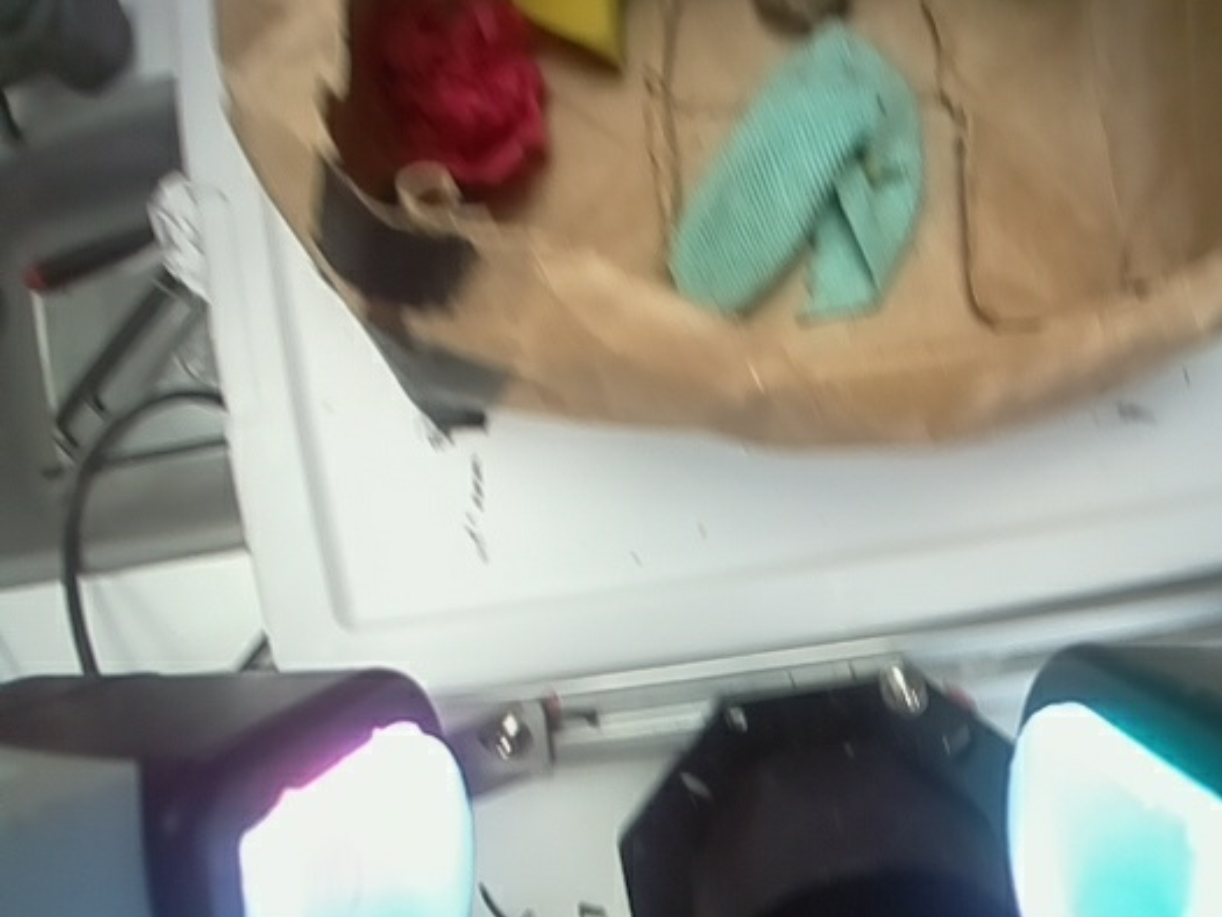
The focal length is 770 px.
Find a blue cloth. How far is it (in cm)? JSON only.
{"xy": [820, 171], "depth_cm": 24.2}
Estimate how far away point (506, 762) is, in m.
0.283
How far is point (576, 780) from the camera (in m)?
0.298
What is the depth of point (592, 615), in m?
0.282
